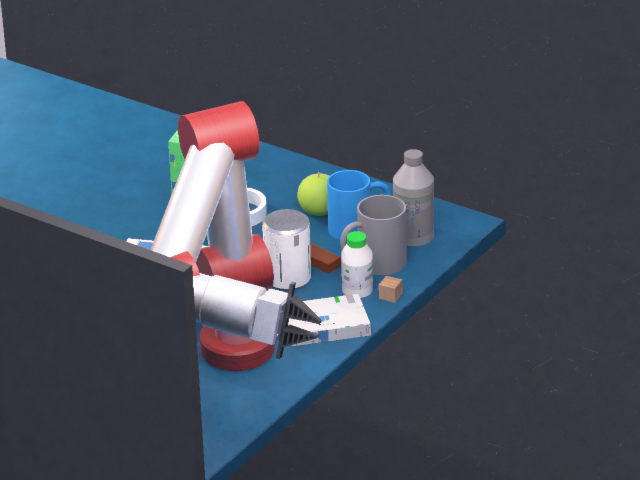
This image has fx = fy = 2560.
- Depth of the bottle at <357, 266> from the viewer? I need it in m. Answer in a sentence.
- Looking through the camera, the bottle at <357, 266> is about 4.00 m away.
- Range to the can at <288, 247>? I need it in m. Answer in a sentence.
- Seen from the camera, the can at <288, 247> lies at a depth of 4.01 m.
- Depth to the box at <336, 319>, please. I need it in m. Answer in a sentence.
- The box at <336, 319> has a depth from the camera of 3.94 m.
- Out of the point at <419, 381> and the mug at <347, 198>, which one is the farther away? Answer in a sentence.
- Checking the point at <419, 381> against the mug at <347, 198>, the farther from the camera turns out to be the point at <419, 381>.
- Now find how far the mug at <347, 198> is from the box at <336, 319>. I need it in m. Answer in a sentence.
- Going straight from the box at <336, 319> to the mug at <347, 198> covers 0.27 m.
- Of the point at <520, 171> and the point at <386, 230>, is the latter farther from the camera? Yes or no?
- No
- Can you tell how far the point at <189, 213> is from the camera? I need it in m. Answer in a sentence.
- The picture puts the point at <189, 213> at a depth of 3.64 m.
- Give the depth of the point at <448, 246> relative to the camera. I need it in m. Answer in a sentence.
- The point at <448, 246> lies at roughly 4.15 m from the camera.
